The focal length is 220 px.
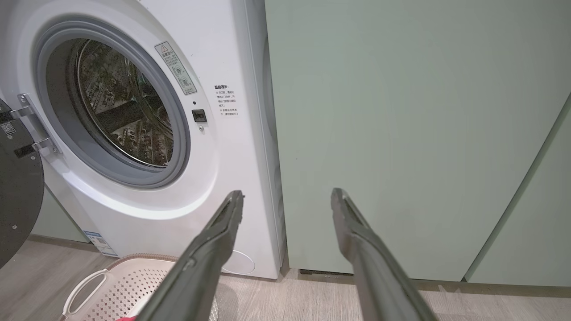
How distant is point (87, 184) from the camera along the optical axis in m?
0.542

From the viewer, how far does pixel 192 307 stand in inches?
2.20

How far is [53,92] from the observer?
42.6 centimetres

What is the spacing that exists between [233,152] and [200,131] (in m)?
0.075

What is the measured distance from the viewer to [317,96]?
323mm

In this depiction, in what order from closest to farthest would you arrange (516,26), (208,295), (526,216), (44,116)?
(208,295), (516,26), (526,216), (44,116)

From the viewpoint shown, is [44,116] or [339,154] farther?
[44,116]

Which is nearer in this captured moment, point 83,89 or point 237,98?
point 237,98

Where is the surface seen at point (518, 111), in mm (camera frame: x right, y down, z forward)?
(332, -72, 293)

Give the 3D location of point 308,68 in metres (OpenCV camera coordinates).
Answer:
(0.034, -0.131, 0.304)

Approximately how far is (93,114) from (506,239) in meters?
0.971

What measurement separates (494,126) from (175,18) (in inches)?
18.86

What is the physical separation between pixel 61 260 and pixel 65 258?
0.014 m

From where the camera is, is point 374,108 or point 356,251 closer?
point 356,251

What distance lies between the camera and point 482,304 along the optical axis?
1.721ft

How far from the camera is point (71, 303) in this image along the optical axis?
0.435 meters

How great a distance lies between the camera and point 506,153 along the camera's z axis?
1.071 feet

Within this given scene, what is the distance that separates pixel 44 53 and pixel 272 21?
0.429 meters

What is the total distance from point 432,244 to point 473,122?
27.1 centimetres

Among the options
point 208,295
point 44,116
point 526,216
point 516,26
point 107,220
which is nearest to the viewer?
point 208,295

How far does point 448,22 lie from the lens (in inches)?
9.96

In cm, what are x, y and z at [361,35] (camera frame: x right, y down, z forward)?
(9.8, -16.1, 27.5)

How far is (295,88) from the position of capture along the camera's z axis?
321 mm
